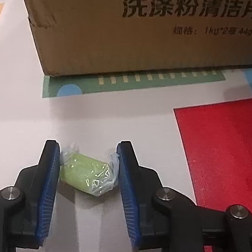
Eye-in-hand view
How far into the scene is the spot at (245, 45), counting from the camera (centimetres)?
15.5 cm.
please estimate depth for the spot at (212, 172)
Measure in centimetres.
13.9 cm.
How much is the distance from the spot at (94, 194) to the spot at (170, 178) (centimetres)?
4.3 cm.
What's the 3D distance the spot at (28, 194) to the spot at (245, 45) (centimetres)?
16.2 cm.
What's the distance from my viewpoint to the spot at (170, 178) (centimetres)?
13.7 cm.
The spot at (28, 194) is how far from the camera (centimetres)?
8.1 cm.
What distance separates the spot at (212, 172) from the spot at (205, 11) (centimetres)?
9.3 cm.
